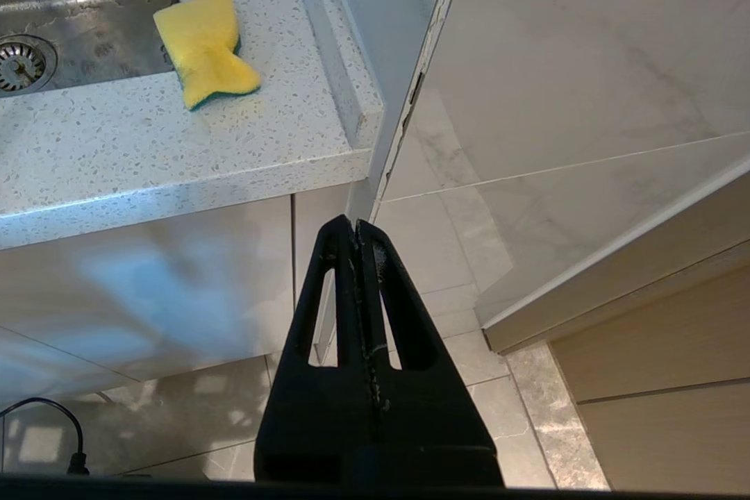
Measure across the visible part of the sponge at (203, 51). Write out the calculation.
Actual span ≈ 5.4 cm
Edges: (173, 62), (239, 39)
Apparent span = sqrt((239 - 173)^2 + (62 - 39)^2) = 70 px
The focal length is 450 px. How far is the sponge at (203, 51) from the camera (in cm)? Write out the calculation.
Depth = focal length * actual span / apparent span = 450 * 5.4 / 70 = 34.7 cm
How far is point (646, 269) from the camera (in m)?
0.63
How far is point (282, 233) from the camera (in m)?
0.45
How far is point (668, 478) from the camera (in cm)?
79.2
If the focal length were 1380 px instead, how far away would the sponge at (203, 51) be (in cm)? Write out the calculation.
Depth = focal length * actual span / apparent span = 1380 * 5.4 / 70 = 106.5 cm
